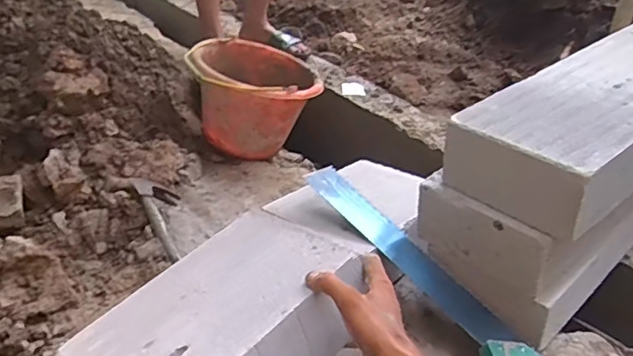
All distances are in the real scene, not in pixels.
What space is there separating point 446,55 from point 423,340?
1.268 m

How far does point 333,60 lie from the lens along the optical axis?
1.752 metres

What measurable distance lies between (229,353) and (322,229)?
1.024 ft

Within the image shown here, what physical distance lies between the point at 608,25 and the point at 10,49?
157.8cm

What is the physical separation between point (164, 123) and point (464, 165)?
708mm

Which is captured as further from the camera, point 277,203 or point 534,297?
point 277,203

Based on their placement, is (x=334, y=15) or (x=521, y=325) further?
(x=334, y=15)

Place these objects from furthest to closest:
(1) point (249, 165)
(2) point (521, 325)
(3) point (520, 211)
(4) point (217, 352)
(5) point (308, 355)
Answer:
(1) point (249, 165) → (2) point (521, 325) → (3) point (520, 211) → (5) point (308, 355) → (4) point (217, 352)

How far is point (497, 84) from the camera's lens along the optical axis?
1.606 m

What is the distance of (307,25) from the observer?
206.7 cm

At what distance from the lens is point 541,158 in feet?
2.033

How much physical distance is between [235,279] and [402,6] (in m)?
1.933

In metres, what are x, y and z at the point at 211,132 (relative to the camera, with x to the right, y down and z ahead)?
(-0.235, -0.099, 1.225)

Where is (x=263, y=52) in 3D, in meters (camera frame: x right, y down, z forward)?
(-0.125, -0.296, 1.321)

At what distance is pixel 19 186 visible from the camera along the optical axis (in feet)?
3.075

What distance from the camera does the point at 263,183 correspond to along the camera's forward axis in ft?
3.750

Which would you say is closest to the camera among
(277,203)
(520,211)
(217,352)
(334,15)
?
(217,352)

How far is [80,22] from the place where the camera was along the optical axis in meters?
1.176

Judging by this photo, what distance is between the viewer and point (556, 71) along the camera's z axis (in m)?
0.829

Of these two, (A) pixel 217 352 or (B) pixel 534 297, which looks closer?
(A) pixel 217 352

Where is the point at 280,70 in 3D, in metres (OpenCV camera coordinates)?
(-0.084, -0.251, 1.301)

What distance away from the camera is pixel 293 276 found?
22.88 inches

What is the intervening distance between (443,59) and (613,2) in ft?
1.706
